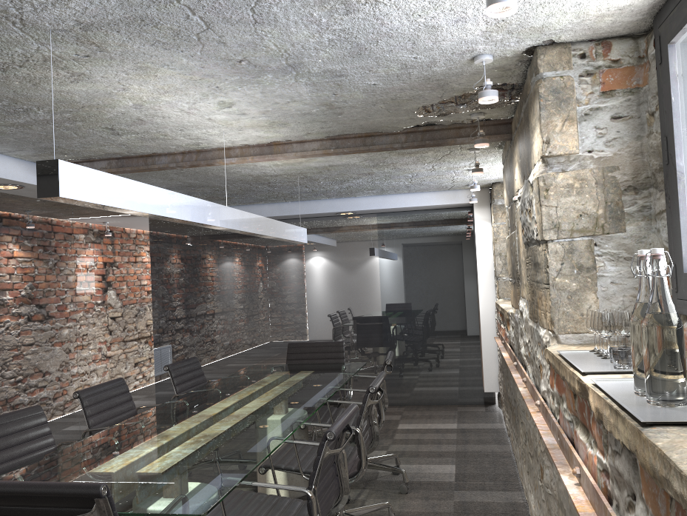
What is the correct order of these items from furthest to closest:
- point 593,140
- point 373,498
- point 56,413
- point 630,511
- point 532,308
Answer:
point 56,413 > point 373,498 > point 532,308 > point 593,140 > point 630,511

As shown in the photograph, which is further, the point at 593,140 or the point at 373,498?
the point at 373,498

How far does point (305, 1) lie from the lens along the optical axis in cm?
189

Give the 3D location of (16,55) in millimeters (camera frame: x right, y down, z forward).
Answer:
(-1107, -684, 2199)

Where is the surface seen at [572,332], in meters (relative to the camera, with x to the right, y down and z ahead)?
(0.81, 0.27, 2.35)

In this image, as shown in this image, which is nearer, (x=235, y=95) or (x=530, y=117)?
(x=530, y=117)

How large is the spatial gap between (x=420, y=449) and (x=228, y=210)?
2707mm

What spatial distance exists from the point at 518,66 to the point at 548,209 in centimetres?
65

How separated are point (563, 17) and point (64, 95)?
1932mm

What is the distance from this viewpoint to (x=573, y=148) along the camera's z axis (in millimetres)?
2322

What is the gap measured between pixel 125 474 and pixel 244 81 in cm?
154

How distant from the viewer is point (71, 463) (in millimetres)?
2433

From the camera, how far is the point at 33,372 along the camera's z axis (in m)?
5.28

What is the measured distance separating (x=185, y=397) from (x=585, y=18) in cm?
282

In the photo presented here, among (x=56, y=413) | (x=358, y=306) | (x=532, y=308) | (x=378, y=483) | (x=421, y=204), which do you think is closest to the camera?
(x=532, y=308)

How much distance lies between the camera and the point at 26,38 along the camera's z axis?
206 cm

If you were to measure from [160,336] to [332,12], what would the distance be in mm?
5945

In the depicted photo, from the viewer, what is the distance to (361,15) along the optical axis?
6.60 feet

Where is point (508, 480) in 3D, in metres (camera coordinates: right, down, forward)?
(1.05, 1.42, 4.23)

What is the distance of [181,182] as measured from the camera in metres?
5.08

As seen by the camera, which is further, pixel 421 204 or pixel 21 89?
pixel 421 204

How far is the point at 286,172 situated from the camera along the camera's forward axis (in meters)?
4.88

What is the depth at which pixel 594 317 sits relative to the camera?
1947 millimetres
